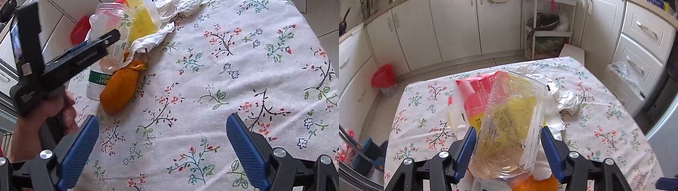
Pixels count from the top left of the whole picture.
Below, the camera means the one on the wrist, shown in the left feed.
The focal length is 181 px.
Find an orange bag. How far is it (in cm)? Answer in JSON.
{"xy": [122, 87], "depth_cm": 26.3}
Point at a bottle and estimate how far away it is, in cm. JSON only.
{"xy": [107, 25], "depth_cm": 26.9}
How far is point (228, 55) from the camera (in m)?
0.205
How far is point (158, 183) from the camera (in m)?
0.166
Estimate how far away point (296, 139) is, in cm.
11.2
